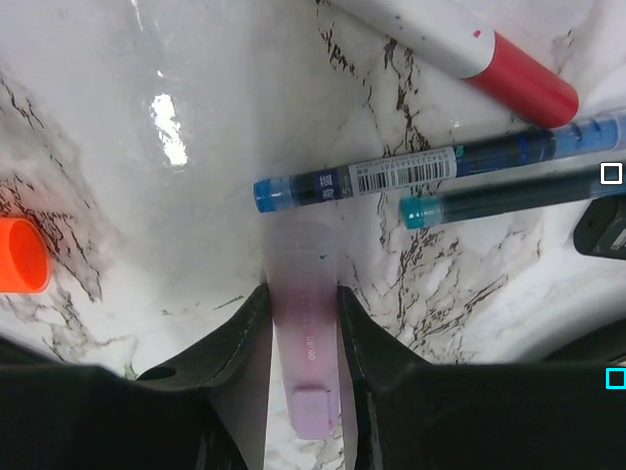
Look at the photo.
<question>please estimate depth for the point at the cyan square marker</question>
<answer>3.3 cm</answer>
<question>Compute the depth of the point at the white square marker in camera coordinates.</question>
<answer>11.9 cm</answer>
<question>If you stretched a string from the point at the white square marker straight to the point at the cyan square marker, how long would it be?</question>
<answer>11.2 cm</answer>
